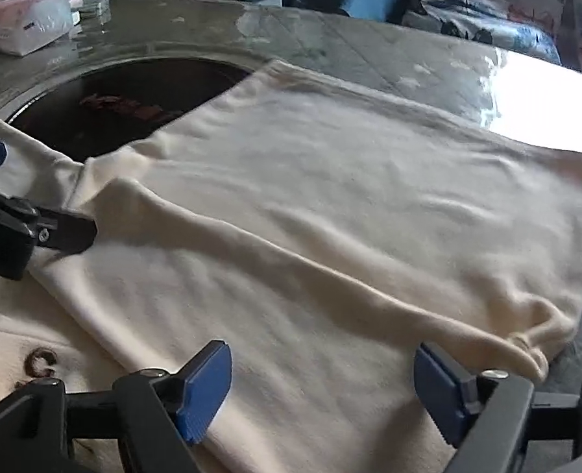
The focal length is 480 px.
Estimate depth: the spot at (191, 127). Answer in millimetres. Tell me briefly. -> The distance from the camera to the spot at (191, 127) is 322 mm.
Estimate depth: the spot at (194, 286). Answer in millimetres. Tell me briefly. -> The distance from the camera to the spot at (194, 286) is 202 mm.
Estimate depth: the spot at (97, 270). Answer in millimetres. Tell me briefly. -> The distance from the camera to the spot at (97, 270) is 209 mm.
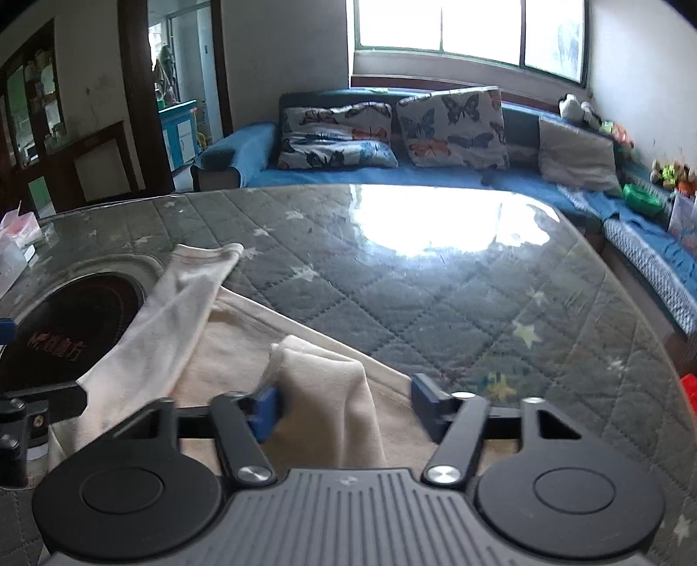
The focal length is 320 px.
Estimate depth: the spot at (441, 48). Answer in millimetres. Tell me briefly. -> The distance from the camera to the spot at (441, 48) is 1851 mm.
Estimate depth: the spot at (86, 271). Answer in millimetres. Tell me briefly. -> The distance from the camera to the spot at (86, 271) is 316 mm.
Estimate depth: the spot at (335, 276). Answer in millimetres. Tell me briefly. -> The distance from the camera to the spot at (335, 276) is 280 mm.
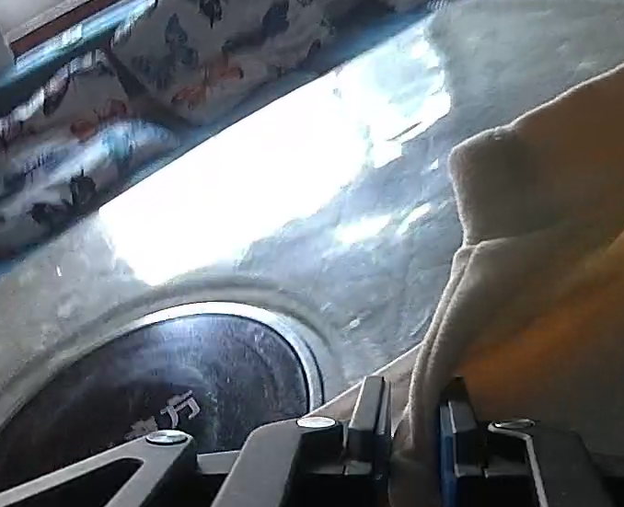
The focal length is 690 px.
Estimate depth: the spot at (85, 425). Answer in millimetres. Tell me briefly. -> The distance from the camera to the spot at (85, 425) is 356 mm.
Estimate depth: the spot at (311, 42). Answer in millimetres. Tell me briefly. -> The distance from the camera to the spot at (311, 42) is 2019 mm.
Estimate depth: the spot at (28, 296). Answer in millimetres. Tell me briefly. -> The distance from the camera to the spot at (28, 296) is 524 mm.
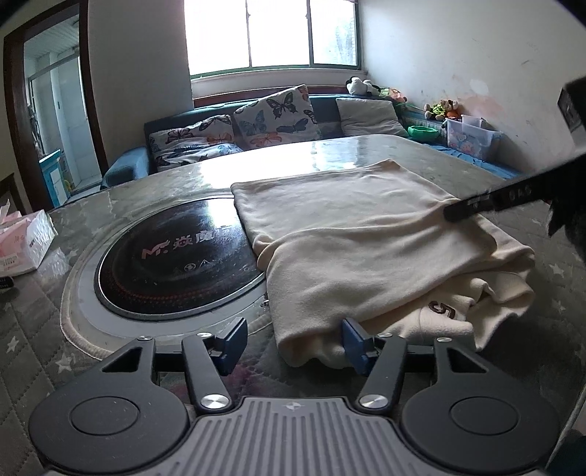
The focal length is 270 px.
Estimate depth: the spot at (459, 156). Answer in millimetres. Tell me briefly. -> The distance from the camera to the spot at (459, 156) is 1580 mm.
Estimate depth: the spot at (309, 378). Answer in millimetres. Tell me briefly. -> The distance from the camera to the spot at (309, 378) is 150 mm.
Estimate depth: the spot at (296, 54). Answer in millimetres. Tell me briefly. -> The distance from the camera to the spot at (296, 54) is 2325 mm.
